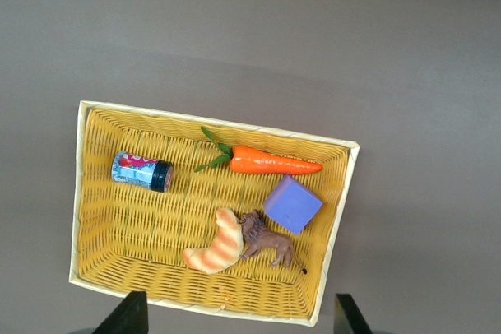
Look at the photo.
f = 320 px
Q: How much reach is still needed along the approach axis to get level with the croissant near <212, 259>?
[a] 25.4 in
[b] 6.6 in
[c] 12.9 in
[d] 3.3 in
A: [c]
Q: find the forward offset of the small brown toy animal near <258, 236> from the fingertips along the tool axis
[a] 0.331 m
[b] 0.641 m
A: [a]
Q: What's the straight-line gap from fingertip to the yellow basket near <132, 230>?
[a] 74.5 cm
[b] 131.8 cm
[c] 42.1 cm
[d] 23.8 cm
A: [c]
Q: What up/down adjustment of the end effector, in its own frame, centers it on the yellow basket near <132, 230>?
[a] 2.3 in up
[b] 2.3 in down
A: [b]
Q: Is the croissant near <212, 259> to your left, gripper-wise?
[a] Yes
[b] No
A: [a]
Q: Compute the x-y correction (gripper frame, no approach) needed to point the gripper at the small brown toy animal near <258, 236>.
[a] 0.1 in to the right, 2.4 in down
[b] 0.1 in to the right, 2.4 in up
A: [a]
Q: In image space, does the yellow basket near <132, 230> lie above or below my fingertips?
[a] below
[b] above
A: [b]
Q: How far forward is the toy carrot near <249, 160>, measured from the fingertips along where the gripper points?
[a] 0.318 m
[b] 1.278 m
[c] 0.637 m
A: [a]
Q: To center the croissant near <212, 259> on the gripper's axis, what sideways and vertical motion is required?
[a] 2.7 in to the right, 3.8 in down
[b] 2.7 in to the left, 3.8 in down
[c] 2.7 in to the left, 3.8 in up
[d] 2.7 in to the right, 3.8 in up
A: [b]
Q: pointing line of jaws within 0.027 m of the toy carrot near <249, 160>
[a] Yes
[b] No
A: [b]
